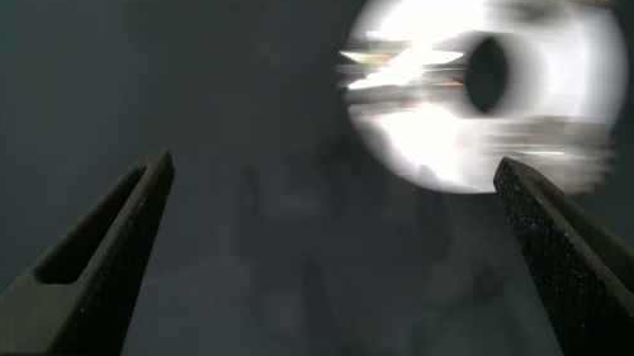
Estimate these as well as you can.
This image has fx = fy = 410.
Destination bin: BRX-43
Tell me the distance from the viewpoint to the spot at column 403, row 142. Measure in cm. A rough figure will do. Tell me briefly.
About 26 centimetres from the camera.
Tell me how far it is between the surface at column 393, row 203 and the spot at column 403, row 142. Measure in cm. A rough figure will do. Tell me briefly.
Approximately 4 centimetres.
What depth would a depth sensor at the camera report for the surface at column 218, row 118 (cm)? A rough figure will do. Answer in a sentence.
I'd estimate 26 centimetres.
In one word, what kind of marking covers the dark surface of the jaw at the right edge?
Speckled
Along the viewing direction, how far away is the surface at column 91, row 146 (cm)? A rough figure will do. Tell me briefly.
Looks like 26 centimetres.
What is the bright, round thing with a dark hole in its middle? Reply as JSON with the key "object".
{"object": "shiny silver disc"}
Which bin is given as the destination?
BRX-43
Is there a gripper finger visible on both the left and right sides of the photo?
Yes, on both sides
